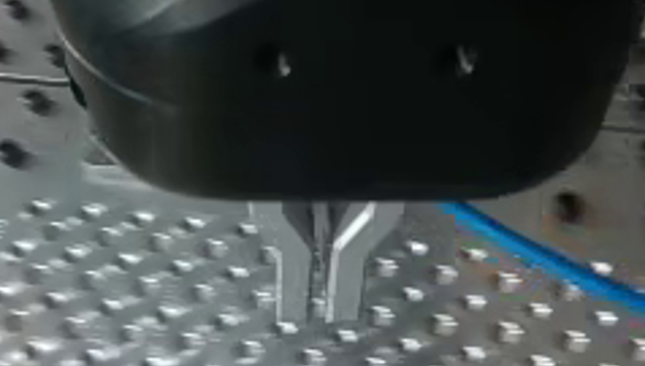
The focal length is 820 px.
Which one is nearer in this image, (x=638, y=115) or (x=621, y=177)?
(x=621, y=177)

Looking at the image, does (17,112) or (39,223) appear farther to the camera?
(17,112)

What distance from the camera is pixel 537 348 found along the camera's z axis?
0.262m

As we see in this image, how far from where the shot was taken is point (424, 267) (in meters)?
0.284

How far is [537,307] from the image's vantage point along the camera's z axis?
0.272 meters

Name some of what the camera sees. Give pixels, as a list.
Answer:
- blue cable [624, 302]

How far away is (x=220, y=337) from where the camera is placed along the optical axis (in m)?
0.265

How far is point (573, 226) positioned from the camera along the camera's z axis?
295 mm

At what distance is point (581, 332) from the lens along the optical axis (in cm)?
26.6

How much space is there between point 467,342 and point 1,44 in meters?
0.244

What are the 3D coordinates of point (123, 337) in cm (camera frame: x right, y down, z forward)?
(-6.6, 5.1, 26.5)

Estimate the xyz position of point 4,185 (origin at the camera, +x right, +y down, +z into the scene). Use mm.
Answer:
(-123, 1, 312)

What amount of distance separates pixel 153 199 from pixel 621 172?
0.172 metres

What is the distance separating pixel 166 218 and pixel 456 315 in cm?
10.9

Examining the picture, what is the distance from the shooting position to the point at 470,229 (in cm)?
29.5

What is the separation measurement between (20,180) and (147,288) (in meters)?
0.077

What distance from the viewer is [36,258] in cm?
28.7
